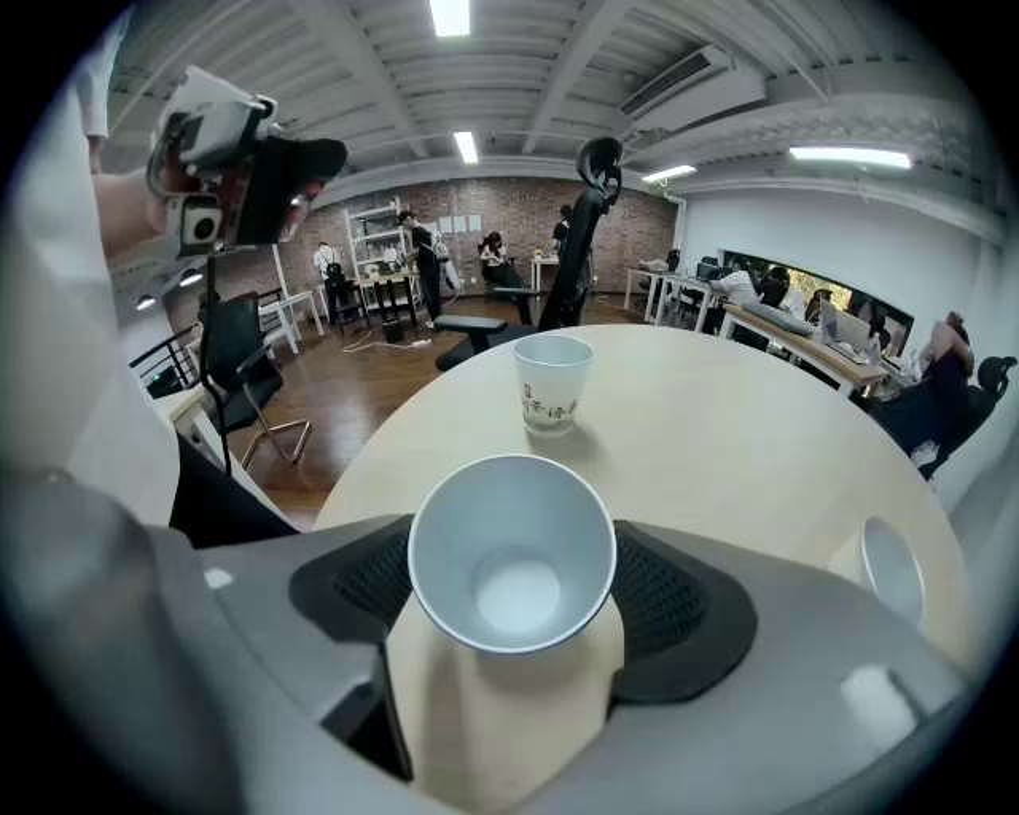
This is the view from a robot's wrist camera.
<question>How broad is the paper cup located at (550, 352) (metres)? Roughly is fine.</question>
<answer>0.06 metres</answer>
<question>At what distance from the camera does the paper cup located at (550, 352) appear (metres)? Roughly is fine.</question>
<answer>0.24 metres</answer>
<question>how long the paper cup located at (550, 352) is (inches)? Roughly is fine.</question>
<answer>4 inches</answer>
